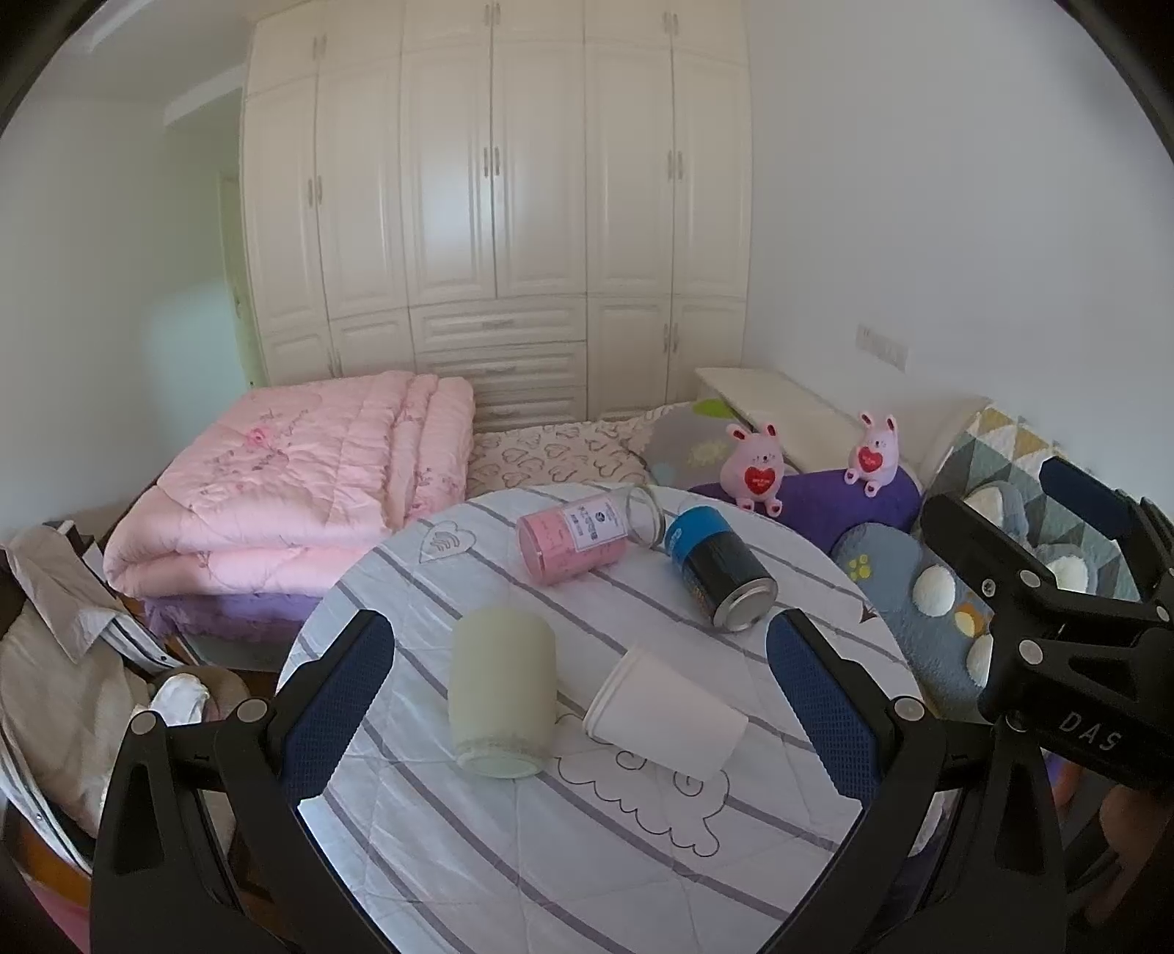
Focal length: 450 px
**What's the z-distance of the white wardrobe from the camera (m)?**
1.601 m

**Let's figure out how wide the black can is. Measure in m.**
0.062 m

